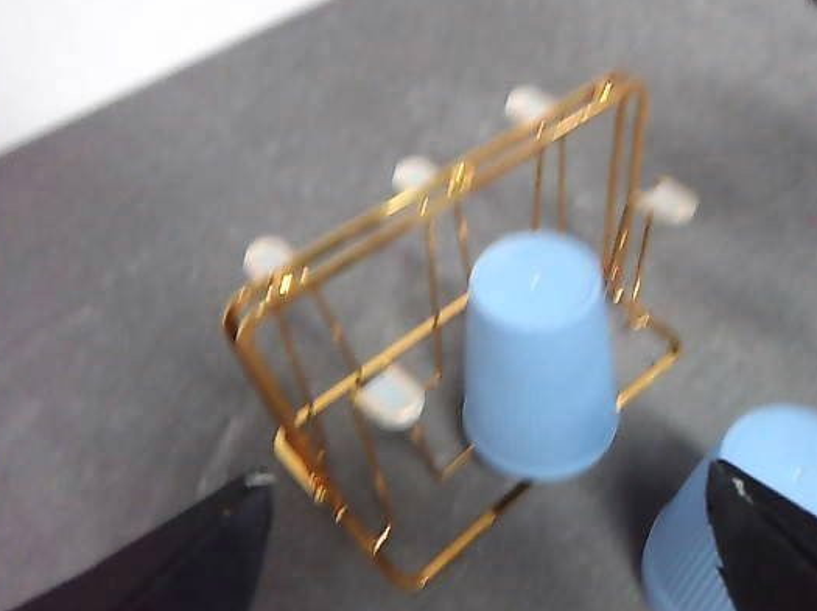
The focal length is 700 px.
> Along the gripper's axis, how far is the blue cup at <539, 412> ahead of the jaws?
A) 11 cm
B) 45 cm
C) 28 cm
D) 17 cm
D
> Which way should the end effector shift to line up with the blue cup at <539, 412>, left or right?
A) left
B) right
B
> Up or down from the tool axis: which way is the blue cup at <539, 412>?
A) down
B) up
A
